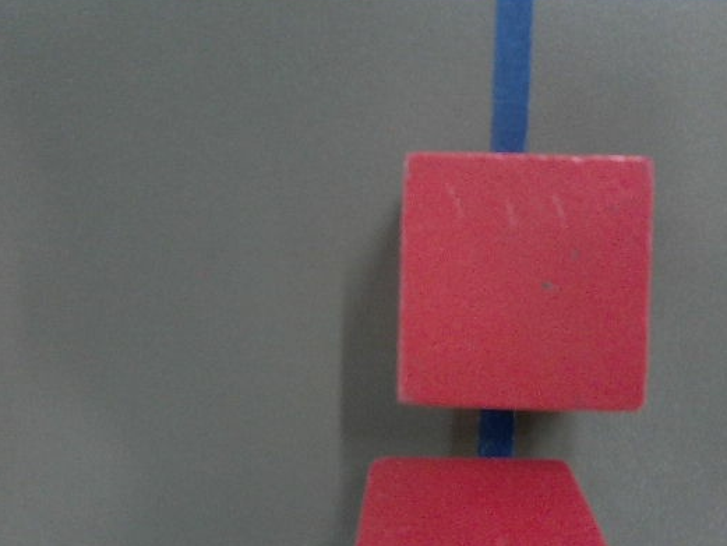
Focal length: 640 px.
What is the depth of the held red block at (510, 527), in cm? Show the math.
Physical size ≈ 4.9 cm
Opposite edges: (357, 527), (599, 527)
Apparent size = 599 - 357 = 242 px
Distance = focal length · physical size / apparent size = 640 · 4.9 / 242 = 13.0 cm
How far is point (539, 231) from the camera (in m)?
0.129
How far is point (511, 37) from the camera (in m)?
0.174
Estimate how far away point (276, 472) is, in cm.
18.4
